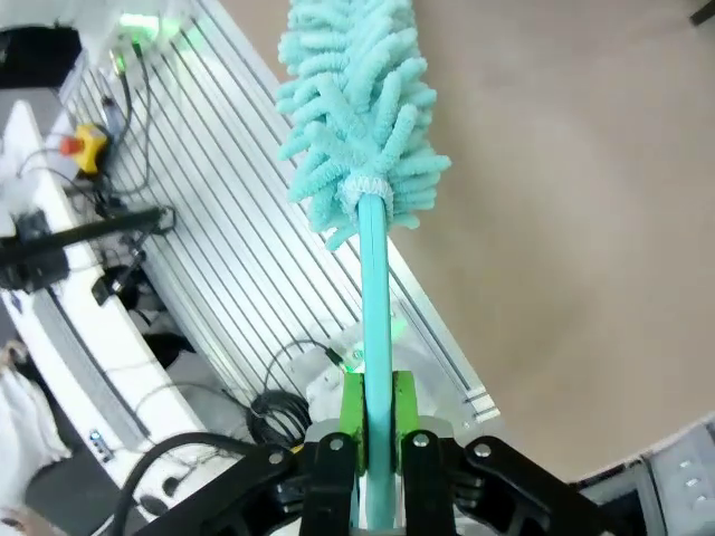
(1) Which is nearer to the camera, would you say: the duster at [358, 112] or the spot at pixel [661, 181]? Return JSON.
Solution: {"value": "duster at [358, 112]"}
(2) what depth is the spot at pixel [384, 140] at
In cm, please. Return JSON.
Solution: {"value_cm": 13.6}
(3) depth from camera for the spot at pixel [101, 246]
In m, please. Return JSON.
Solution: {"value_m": 0.679}
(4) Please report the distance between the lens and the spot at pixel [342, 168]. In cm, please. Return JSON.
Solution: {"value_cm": 13.9}
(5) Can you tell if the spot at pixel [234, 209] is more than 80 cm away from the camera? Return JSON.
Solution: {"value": false}
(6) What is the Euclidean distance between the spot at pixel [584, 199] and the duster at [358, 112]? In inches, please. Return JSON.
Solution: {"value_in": 11.1}
